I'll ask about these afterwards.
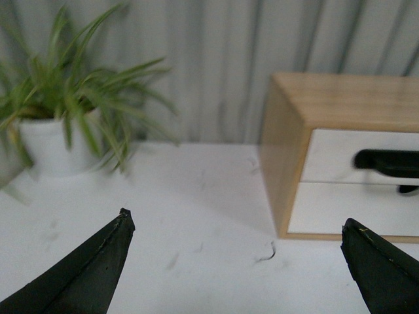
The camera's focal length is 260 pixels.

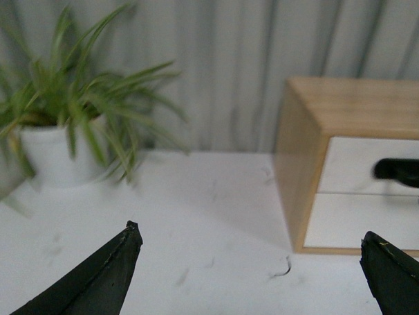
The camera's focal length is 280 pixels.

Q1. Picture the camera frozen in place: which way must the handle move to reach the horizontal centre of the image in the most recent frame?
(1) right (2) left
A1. 2

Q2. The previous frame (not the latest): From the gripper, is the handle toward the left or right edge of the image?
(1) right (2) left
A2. 1

